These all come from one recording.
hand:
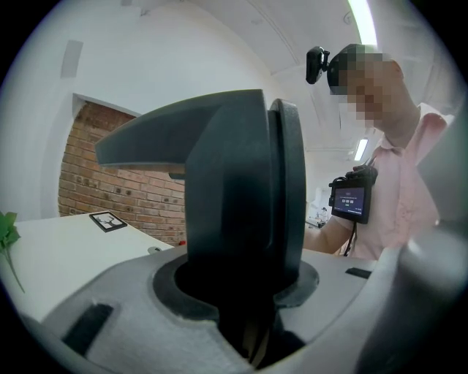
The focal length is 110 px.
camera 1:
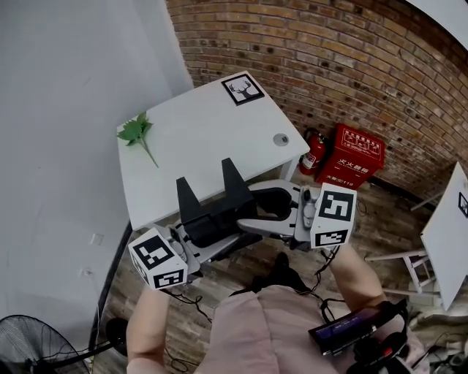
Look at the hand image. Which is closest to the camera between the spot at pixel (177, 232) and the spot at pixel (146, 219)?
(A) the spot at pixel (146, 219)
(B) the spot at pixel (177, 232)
(A) the spot at pixel (146, 219)
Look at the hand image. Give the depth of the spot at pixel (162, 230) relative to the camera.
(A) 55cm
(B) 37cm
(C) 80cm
(C) 80cm
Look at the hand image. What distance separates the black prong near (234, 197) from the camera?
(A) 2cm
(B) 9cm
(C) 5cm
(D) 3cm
(C) 5cm
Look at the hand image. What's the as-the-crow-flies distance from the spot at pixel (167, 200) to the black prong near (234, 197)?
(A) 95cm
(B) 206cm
(A) 95cm
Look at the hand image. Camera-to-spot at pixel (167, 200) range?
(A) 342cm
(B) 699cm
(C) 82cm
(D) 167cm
(C) 82cm
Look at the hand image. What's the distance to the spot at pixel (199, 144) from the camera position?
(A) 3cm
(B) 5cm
(B) 5cm
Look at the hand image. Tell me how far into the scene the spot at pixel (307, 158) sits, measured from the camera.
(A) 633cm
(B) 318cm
(B) 318cm
